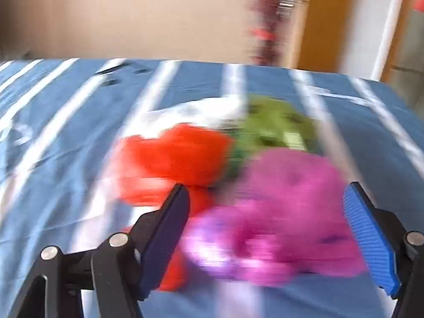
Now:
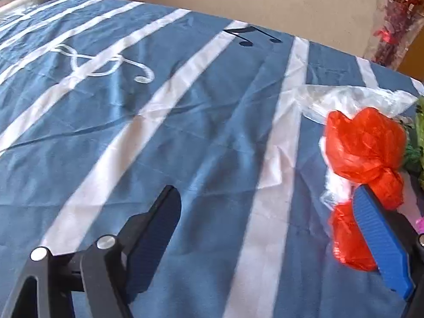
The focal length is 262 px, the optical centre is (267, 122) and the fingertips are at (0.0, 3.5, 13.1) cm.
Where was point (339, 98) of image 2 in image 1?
[170, 119]
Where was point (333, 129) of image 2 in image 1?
[128, 155]
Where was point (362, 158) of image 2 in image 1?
[157, 179]
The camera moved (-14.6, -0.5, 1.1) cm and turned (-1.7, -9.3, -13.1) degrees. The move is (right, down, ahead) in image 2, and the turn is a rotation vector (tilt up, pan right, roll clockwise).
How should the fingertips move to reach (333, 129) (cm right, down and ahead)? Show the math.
In image 1: (128, 155)
Lens distortion: too large to triangulate
Depth ≈ 20.6 cm
Right of the camera = (x - centre x) × depth / focal length = (333 - 267) × 20.6 / 262 = 5.2 cm
Down from the camera = (y - centre y) × depth / focal length = (129 - 122) × 20.6 / 262 = 0.6 cm
Offset = (right, down, depth) - fingertips = (5.2, 0.6, 20.6) - (0.0, 3.5, 13.1) = (5.2, -2.9, 7.5) cm
Between the fingers? no
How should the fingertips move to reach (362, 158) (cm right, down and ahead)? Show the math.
In image 1: (157, 179)
Lens distortion: too large to triangulate
Depth ≈ 19.7 cm
Right of the camera ≈ 7.5 cm
Down from the camera ≈ 2.8 cm
Offset = (right, down, depth) - fingertips = (7.5, 2.8, 19.7) - (0.0, 3.5, 13.1) = (7.5, -0.7, 6.6) cm
Between the fingers? no
